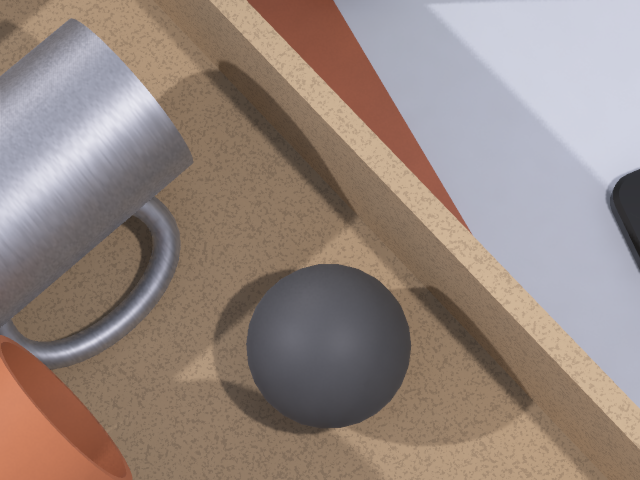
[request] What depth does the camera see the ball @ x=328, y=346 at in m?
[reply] About 0.637 metres.
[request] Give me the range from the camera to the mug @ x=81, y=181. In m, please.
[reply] About 0.637 metres.
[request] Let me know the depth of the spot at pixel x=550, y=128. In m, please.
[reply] About 0.720 metres.
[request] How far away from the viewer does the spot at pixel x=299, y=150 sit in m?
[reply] About 0.709 metres.
